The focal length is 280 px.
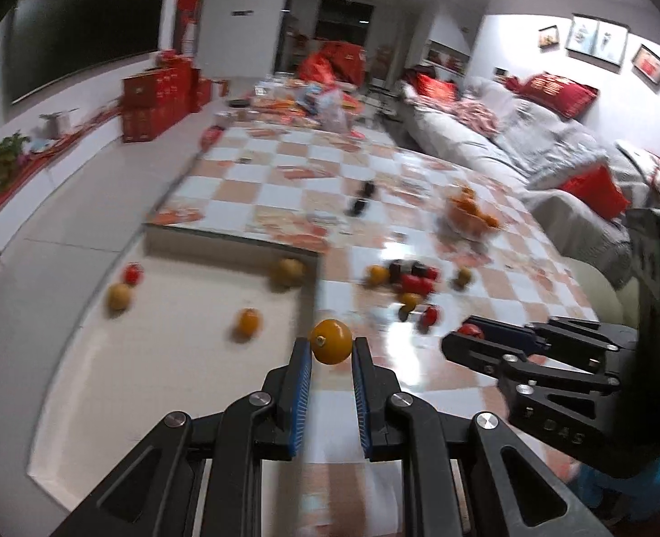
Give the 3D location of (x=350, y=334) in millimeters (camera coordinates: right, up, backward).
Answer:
(9, -29, -121)

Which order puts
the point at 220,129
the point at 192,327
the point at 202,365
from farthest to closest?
the point at 220,129 > the point at 192,327 > the point at 202,365

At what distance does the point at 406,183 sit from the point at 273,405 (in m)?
0.526

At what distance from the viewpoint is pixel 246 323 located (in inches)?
8.73

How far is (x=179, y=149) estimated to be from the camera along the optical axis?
64.80 inches

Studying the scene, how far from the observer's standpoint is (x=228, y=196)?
382mm

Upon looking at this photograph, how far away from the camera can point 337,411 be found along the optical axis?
20.5 centimetres

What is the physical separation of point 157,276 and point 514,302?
0.463 m

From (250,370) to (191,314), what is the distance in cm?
8.0

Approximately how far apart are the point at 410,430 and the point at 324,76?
2.030 metres

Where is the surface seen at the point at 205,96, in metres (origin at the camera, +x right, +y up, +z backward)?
(-1.352, 1.863, -2.380)

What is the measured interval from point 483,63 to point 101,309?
3862mm

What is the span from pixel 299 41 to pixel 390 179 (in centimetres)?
610.9

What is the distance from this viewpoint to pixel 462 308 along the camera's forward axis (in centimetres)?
31.5

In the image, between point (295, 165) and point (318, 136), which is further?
point (318, 136)

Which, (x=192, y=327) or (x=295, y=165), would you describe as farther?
(x=295, y=165)

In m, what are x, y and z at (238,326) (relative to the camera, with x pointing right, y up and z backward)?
(-0.077, -0.049, -0.223)

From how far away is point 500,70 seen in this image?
6.604 feet

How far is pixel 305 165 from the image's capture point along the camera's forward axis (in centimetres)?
49.3

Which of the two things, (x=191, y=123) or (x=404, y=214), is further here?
(x=191, y=123)

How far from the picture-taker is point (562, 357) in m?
0.127

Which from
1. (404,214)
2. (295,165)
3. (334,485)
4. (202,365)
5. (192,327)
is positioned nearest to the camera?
(334,485)

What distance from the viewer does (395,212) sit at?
43.9 cm
